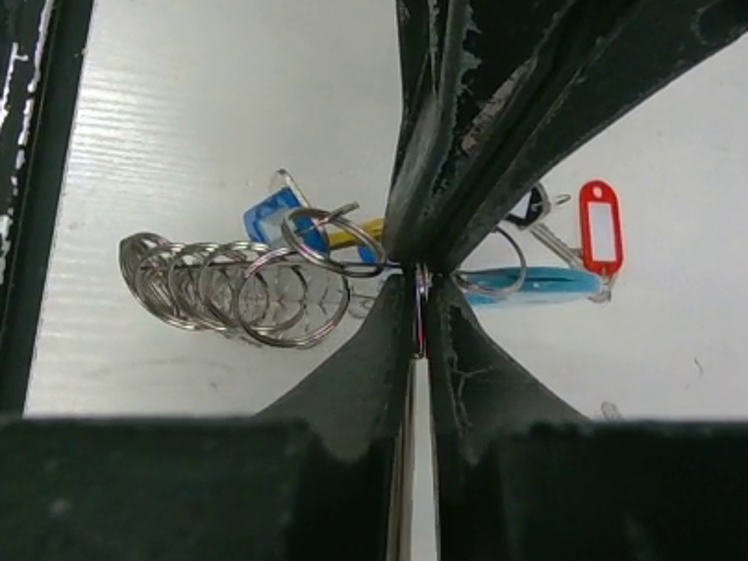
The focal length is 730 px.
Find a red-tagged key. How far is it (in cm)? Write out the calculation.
Position in the image: (595, 202)
Edge pixels: (599, 180), (604, 274)
Span in pixels = sqrt((604 - 599)^2 + (274 - 180)^2) = 94 px
Physical span ≈ 4.8 cm
Depth = focal length * physical span / span in pixels = 730 * 4.8 / 94 = 37.3 cm
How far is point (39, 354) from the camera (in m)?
0.26
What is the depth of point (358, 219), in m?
0.31
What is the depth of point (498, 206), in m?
0.12
